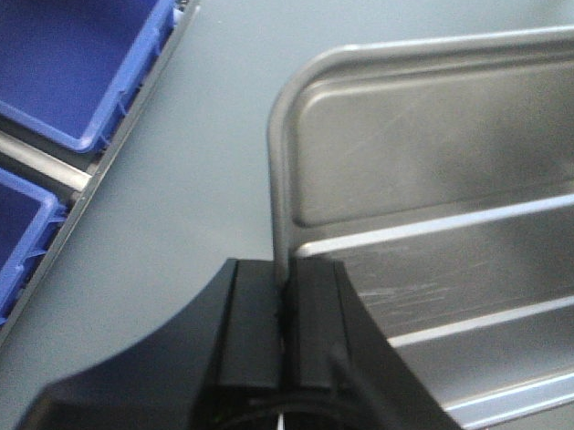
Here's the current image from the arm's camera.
Q1. So how far away from us is pixel (93, 309) in this picture?
A1. roughly 94.8 centimeters

Q2. Pixel (483, 334) and pixel (440, 262): which is further from the camera?
A2. pixel (483, 334)

Q3. For my depth test, please say which of pixel (453, 375) and pixel (559, 65) is the farther object.
A3. pixel (453, 375)

Q4. From this vantage point, how far off is pixel (427, 268)?
A4. roughly 15.2 centimeters

